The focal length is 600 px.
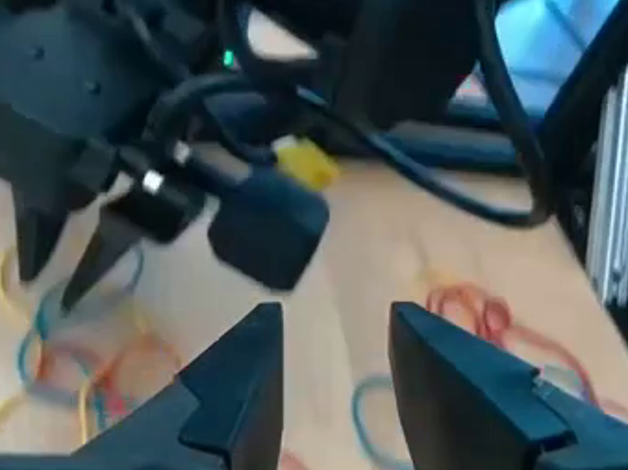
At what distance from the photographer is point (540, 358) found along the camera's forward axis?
1.144 feet

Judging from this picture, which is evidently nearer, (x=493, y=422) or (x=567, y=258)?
(x=493, y=422)

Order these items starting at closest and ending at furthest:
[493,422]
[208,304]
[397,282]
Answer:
[493,422] → [208,304] → [397,282]

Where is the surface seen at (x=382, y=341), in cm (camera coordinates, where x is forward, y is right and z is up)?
(32.4, 3.6, -5.7)

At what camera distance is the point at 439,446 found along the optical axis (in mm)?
84

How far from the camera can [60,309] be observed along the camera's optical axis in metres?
0.28

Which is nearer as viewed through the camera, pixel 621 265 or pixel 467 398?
pixel 467 398

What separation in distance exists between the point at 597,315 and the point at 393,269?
0.450 ft

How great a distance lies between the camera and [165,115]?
189 millimetres

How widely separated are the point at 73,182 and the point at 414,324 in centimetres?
11.9

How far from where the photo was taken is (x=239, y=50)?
0.690ft

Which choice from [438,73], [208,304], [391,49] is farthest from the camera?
[208,304]

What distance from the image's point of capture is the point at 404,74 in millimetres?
176

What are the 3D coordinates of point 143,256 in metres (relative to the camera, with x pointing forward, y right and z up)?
(0.317, -0.091, -0.011)

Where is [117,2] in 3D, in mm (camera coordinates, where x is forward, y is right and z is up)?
(196, -65, 77)

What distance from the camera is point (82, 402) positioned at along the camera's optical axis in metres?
0.25

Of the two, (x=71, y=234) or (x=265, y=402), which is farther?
(x=71, y=234)

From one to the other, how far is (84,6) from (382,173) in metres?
0.26

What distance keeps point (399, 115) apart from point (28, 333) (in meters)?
0.19

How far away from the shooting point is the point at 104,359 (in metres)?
0.27

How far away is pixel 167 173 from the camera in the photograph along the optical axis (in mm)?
219

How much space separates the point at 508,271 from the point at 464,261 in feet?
0.10

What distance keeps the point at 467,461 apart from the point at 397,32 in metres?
0.12
